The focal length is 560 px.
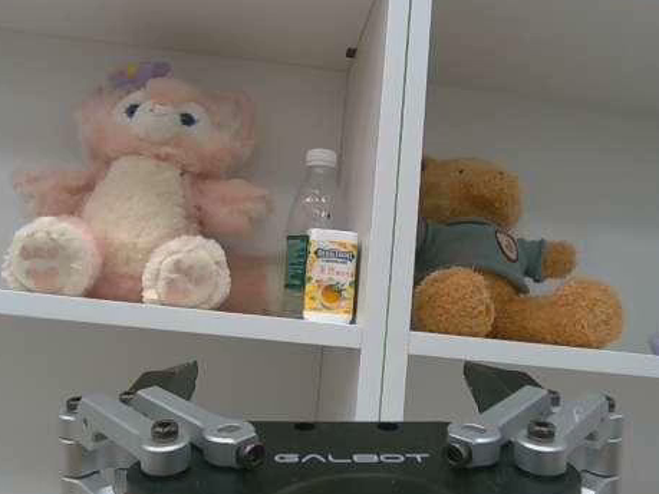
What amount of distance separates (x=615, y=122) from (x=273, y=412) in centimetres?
59.0

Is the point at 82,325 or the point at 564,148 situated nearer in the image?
the point at 82,325

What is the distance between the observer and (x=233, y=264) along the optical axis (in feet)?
2.042

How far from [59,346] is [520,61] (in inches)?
24.86

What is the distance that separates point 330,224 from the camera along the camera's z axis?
56.0 cm

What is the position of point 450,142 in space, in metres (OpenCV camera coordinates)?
(0.155, -0.135, 0.735)

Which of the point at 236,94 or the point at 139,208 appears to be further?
the point at 236,94

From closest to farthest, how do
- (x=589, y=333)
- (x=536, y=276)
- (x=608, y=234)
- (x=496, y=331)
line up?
(x=589, y=333) < (x=496, y=331) < (x=536, y=276) < (x=608, y=234)

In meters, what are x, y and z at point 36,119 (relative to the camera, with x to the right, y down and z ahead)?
(-0.358, -0.155, 0.667)

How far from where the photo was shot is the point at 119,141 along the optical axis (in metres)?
0.560

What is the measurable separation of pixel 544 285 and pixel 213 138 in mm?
450

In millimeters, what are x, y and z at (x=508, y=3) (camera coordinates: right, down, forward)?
(175, -239, 555)

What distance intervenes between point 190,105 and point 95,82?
0.182 metres

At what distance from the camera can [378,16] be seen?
0.536 metres

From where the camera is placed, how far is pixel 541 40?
61.8cm

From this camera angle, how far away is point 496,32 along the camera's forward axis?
2.000 ft

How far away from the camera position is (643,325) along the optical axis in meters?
0.742

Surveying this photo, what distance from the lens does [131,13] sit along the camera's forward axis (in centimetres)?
61.8

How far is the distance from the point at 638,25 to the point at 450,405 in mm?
462

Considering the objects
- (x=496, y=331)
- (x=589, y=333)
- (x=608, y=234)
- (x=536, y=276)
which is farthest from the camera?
(x=608, y=234)

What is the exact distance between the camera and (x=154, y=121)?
55.6 cm

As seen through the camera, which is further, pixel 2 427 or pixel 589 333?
pixel 2 427

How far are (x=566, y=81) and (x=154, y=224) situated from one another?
52.5 cm
